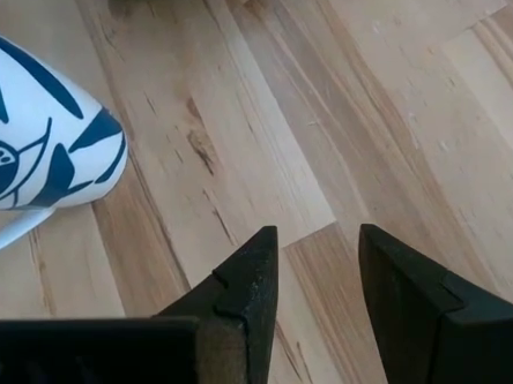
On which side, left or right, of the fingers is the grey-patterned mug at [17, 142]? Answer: left
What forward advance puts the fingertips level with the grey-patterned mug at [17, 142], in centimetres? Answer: about 5.3 centimetres
